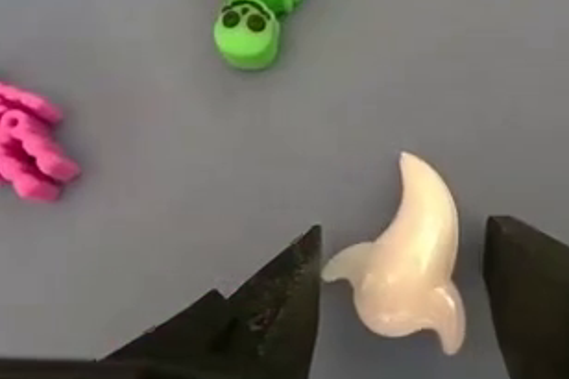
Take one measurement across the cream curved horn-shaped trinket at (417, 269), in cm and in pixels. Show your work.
True size ~ 2.4 cm
Endpoints: (375, 331), (457, 213)
Size in pixels = sqrt((457 - 375)**2 + (331 - 213)**2) = 144 px
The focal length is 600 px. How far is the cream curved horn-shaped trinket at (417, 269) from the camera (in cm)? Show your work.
Distance = focal length * true size / size in pixels = 600 * 2.4 / 144 = 10.0 cm
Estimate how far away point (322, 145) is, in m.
0.115
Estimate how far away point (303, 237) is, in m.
0.093
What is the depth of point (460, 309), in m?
0.099
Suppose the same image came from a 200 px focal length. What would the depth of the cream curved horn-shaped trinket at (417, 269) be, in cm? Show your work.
Distance = focal length * true size / size in pixels = 200 * 2.4 / 144 = 3.3 cm
